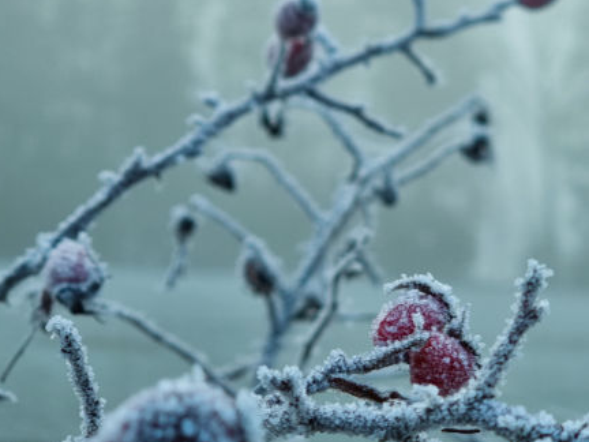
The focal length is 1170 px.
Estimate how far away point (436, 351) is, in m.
0.18
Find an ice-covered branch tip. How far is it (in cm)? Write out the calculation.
Position in the image: (516, 326)
Opposite edges: (483, 394), (544, 266)
Apparent size = sqrt((544 - 483)^2 + (394 - 266)^2) = 142 px
True size: about 2.0 cm
Depth = focal length * true size / apparent size = 1170 * 2.0 / 142 = 16.5 cm
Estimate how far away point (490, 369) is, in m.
0.16
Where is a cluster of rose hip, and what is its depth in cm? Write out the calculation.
Position in the image: (441, 326)
Opposite edges: (397, 281), (461, 388)
Apparent size = sqrt((461 - 397)^2 + (388 - 281)^2) = 125 px
True size: about 2.0 cm
Depth = focal length * true size / apparent size = 1170 * 2.0 / 125 = 18.7 cm
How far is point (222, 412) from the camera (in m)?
0.14
